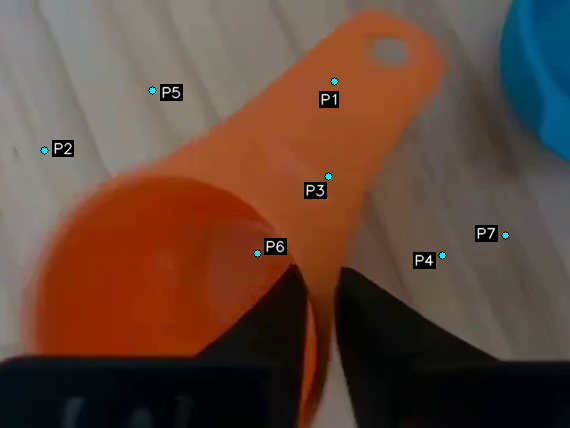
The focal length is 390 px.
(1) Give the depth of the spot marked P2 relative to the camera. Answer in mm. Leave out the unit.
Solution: 177
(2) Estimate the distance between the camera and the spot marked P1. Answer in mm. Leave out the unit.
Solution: 126
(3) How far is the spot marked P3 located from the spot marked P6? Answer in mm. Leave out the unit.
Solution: 43
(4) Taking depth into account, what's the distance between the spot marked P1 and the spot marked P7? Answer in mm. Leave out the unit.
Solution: 77
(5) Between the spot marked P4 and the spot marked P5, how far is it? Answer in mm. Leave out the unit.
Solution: 131
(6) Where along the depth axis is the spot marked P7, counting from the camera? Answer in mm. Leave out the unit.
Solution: 127
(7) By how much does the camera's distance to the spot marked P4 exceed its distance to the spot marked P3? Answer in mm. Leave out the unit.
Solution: 24
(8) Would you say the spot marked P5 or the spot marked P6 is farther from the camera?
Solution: spot marked P5
